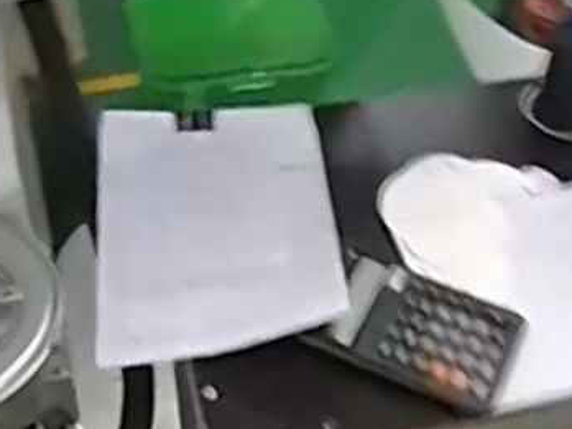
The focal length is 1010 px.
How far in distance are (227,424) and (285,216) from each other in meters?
0.21

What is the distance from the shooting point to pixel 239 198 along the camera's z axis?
916mm

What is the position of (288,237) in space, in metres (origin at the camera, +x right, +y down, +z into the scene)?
(0.002, 0.020, 0.876)

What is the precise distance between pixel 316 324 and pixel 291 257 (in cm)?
7.1

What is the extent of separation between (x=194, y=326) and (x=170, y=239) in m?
0.10

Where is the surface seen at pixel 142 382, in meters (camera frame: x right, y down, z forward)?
(-0.177, 0.206, 1.236)

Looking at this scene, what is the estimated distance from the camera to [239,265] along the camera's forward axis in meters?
0.86

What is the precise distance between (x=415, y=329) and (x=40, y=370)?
31.3 cm

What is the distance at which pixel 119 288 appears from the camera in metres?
0.86

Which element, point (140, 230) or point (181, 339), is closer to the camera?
point (181, 339)

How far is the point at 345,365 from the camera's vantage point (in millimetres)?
798

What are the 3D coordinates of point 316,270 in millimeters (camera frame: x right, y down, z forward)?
(26, 47, 848)

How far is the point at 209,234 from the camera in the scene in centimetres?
89.0

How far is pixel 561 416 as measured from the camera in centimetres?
82.5

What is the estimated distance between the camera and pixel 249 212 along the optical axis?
902 mm

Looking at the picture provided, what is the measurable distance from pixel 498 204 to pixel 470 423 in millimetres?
242

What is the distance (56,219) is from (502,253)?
0.93 metres

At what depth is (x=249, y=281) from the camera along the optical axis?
33.37 inches

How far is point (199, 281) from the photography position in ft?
2.80

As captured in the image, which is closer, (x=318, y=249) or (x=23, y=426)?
(x=318, y=249)
